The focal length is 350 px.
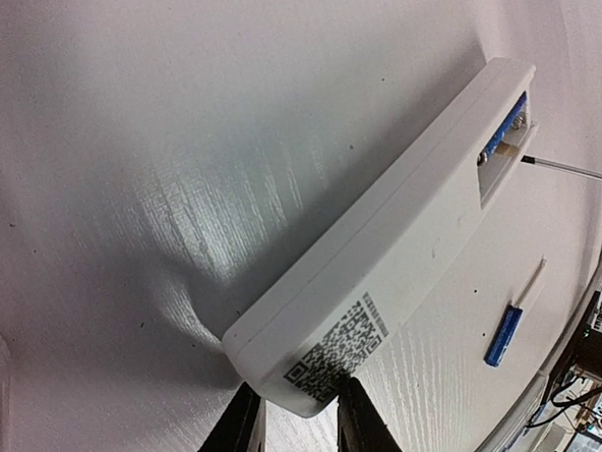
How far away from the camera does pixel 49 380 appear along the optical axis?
6.5cm

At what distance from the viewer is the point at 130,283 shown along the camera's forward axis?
0.239 ft

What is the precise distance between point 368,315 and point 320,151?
44 millimetres

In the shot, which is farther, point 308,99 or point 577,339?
point 577,339

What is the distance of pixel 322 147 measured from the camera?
0.300 ft

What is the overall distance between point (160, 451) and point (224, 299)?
0.057 metres

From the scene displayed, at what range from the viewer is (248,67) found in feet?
0.246

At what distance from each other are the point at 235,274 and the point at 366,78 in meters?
0.066

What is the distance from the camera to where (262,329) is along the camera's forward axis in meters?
0.078

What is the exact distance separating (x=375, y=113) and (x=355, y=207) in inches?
1.19

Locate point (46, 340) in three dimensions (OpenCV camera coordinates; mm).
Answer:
(-60, 27, 64)

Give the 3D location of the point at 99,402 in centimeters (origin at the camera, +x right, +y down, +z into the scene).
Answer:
(-5.4, 4.7, 7.4)

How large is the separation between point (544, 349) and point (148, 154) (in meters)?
0.435

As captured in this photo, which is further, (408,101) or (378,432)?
(408,101)

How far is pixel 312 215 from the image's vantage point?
0.311ft

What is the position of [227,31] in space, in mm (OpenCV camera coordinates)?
(-17, -45, 70)

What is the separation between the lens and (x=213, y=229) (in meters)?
0.081

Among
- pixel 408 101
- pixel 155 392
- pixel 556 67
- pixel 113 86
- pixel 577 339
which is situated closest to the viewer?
pixel 113 86

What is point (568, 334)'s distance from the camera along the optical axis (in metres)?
0.368

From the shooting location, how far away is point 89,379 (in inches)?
2.80

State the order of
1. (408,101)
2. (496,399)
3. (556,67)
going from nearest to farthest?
(408,101)
(556,67)
(496,399)

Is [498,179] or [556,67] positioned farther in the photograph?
[556,67]
